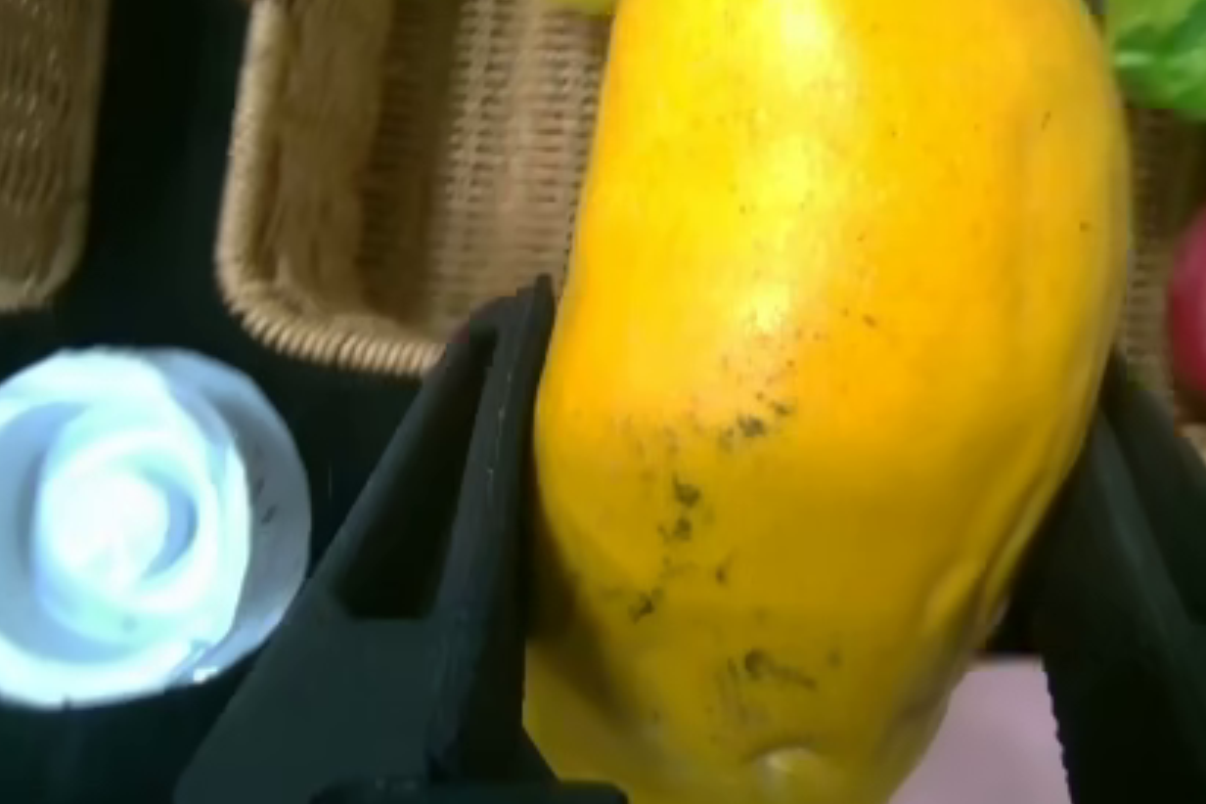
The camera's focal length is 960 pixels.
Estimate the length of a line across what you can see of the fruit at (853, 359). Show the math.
True span ≈ 5.5 cm
Edges: (563, 301), (1092, 408)
Span in the image = √((1092 - 563)² + (408 - 301)²) = 540 px
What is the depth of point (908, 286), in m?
0.083
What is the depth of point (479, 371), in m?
0.117
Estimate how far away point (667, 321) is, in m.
0.089
